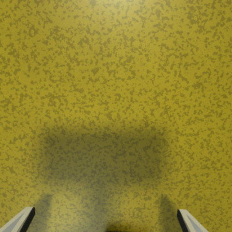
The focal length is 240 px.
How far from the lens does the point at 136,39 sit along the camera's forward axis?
0.14 meters

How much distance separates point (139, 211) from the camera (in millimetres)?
171

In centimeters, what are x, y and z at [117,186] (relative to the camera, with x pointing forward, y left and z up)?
(16.4, -0.1, -4.9)

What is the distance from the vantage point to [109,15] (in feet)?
0.43

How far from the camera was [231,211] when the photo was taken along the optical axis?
17.2cm

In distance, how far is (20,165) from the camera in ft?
0.52

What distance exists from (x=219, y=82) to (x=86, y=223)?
0.13m

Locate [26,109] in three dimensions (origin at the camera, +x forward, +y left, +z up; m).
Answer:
(0.147, 0.055, 0.004)

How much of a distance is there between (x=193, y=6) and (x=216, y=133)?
7.9cm

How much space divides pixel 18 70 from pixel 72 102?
36 millimetres

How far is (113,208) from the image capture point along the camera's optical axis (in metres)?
0.17

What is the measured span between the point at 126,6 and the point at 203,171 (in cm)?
11.6

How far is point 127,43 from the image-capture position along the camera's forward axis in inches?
5.37

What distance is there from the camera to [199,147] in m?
0.16

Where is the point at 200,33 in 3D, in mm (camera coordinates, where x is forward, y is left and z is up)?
(135, -48, 47)

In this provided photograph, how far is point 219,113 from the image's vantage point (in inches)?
5.90
